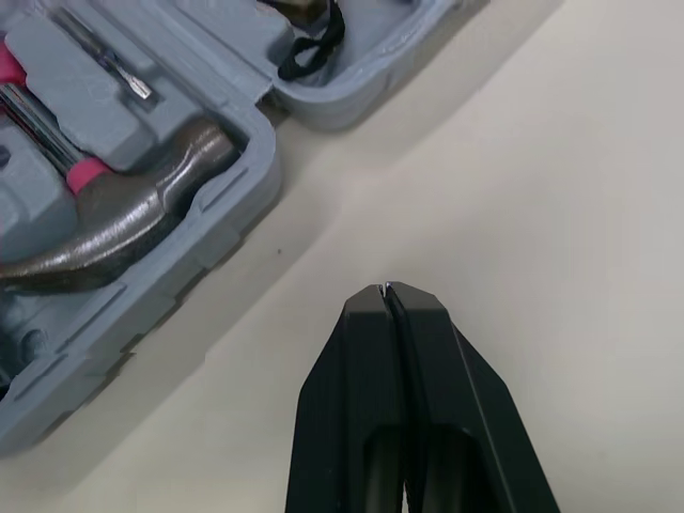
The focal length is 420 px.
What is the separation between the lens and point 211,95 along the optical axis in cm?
12.0

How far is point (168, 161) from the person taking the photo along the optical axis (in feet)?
0.39

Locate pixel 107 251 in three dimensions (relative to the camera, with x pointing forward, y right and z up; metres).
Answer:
(0.109, -0.062, 0.000)

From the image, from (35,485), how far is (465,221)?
0.13 meters

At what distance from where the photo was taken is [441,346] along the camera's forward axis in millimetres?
68

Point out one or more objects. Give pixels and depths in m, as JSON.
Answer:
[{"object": "hammer", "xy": [103, 238], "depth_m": 0.110}]

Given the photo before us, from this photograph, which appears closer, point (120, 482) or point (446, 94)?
point (120, 482)

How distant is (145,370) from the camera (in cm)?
11.6

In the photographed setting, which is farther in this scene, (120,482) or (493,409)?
(120,482)

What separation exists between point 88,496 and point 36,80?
0.402ft

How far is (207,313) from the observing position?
0.390 ft

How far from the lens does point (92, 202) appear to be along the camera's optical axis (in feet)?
0.37

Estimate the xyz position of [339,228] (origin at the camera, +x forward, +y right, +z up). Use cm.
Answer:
(12.1, -0.1, 0.7)

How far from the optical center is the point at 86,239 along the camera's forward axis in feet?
0.36

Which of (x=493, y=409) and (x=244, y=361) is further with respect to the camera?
(x=244, y=361)

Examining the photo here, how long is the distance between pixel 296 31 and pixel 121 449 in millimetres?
131

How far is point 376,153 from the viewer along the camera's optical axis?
127mm

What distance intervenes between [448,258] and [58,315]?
10.9 centimetres
